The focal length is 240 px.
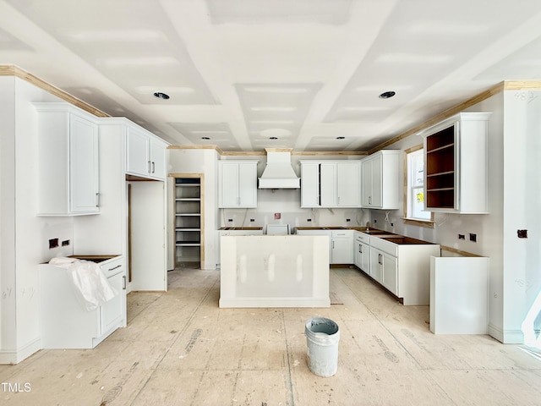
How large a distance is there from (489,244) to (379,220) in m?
2.64

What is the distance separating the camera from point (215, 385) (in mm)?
1912

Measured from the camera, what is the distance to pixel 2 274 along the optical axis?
216 cm

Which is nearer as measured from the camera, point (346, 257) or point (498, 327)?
point (498, 327)

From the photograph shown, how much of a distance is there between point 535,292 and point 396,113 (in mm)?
2453

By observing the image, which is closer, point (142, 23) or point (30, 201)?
point (142, 23)

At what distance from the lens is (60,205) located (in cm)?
232

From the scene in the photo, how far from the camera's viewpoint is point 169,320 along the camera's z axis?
2957 mm

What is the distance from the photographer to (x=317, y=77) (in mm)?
2273

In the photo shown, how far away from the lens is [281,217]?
19.2ft

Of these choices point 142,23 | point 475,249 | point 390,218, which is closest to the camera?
point 142,23

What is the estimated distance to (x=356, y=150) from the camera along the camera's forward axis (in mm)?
5789

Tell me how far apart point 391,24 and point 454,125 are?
173 cm

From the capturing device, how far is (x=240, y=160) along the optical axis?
5672mm

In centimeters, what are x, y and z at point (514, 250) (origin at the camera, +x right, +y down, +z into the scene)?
(246, 48, 246)

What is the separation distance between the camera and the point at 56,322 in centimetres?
237

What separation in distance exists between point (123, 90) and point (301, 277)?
3060 mm

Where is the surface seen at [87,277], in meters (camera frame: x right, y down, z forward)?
(-1.74, 0.71, 2.32)

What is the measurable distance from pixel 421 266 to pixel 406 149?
2021 millimetres

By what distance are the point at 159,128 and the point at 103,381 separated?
330 centimetres

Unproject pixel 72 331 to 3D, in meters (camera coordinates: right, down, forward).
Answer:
(-1.93, 1.25, 2.37)

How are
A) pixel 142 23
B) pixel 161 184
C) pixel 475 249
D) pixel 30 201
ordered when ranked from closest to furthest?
pixel 142 23 < pixel 30 201 < pixel 475 249 < pixel 161 184

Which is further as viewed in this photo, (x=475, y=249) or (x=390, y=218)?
(x=390, y=218)
